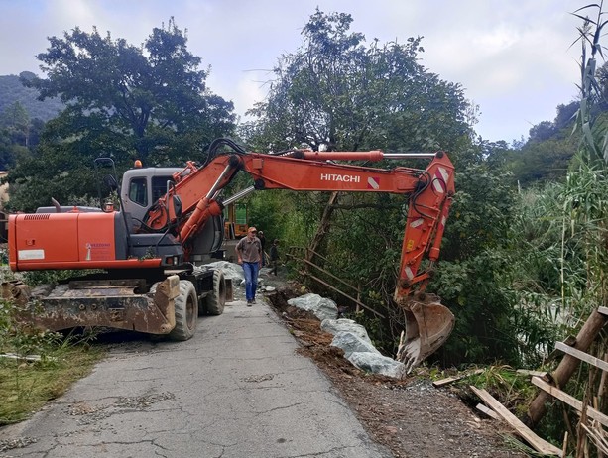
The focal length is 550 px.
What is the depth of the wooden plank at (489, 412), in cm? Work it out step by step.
Edge pixels: (476, 404), (500, 419)
Actual size ≈ 29.1 cm
Apparent size = √((500 - 476)² + (419 - 404)²) = 28 px
Distance from the camera = focal length · actual size / apparent size = 550 · 29.1 / 28 = 571.6 cm
